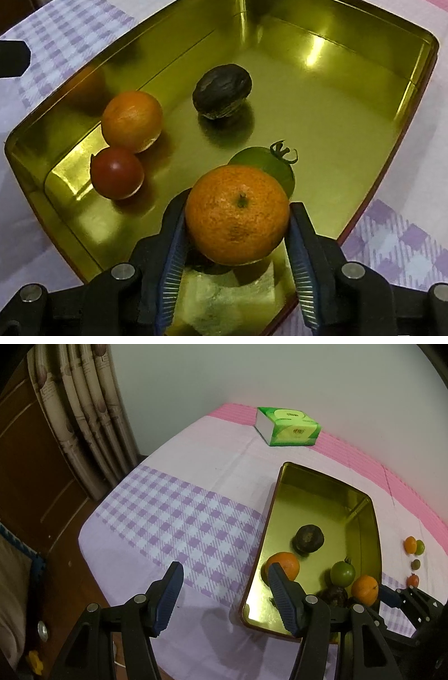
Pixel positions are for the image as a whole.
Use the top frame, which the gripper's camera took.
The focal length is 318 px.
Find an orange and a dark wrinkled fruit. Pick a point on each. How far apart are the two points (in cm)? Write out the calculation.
Orange: at (237, 222), depth ≈ 10.0 cm
Dark wrinkled fruit: at (221, 90), depth ≈ 18.8 cm
Difference in the image plane ≈ 5.3 cm
Depth difference = 18.8 - 10.0 = 8.8 cm
Straight-line distance = √(difference in the image plane² + depth difference²) = √(5.3² + 8.8²) = 10.3 cm
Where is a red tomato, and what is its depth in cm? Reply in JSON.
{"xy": [116, 174], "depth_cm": 16.4}
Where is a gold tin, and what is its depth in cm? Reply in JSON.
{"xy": [340, 11], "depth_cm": 21.8}
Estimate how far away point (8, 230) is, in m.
0.17
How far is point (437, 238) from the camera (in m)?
0.14
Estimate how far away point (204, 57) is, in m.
0.25
